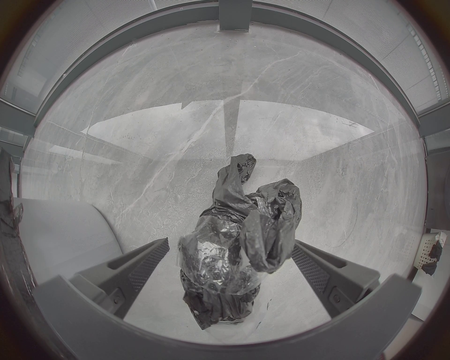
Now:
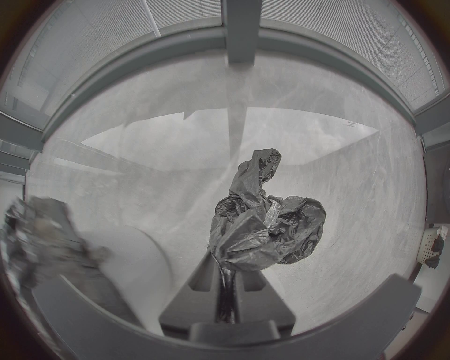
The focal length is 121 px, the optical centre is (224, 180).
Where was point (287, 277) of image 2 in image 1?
[281, 285]
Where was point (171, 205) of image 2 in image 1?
[128, 176]
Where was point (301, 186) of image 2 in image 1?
[305, 157]
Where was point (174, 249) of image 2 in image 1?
[129, 234]
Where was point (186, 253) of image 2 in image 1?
[143, 242]
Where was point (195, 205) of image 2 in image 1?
[154, 175]
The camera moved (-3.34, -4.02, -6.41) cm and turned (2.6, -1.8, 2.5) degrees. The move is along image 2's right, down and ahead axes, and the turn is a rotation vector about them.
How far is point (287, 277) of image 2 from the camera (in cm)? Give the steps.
Same point in image 1: (281, 285)
Lens distortion: too large to triangulate
Depth ≈ 18.4 cm
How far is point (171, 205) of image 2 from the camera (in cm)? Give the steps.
Same point in image 1: (128, 176)
Lens distortion: too large to triangulate
Depth ≈ 21.2 cm
